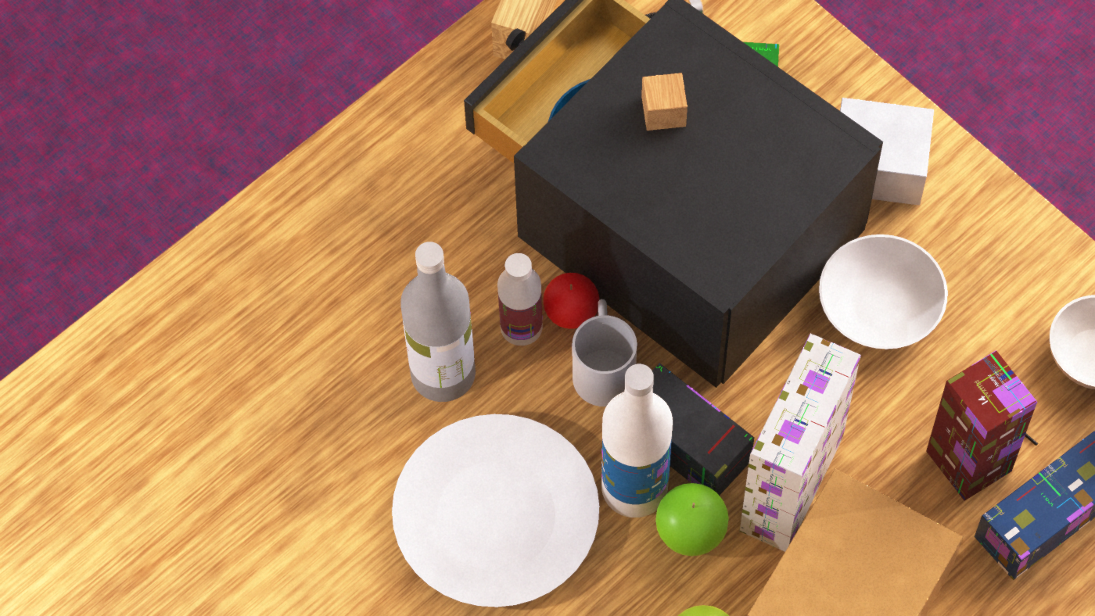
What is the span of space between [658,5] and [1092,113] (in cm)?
124.8

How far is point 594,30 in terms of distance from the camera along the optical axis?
320.5 centimetres

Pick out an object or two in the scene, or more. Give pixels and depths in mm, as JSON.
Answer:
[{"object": "cube", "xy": [664, 102], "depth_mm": 3008}]

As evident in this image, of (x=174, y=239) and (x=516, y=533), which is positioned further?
(x=174, y=239)

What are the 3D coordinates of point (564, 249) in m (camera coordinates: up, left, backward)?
(0.068, -0.020, -3.133)

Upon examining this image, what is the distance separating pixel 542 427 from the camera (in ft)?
10.078

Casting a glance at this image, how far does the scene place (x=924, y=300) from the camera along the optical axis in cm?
314.8

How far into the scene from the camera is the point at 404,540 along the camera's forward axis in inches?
118.70

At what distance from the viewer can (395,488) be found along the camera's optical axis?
9.974ft

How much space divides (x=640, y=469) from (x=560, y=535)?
0.535 ft

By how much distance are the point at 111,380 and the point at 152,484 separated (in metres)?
0.143

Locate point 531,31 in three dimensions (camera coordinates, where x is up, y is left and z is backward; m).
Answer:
(0.336, 0.020, -3.255)

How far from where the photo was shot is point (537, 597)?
2980mm

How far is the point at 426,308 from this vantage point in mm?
2924

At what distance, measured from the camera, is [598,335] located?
10.165 ft

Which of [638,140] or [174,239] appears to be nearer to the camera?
[638,140]

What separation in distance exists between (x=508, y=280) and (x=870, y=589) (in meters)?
0.532
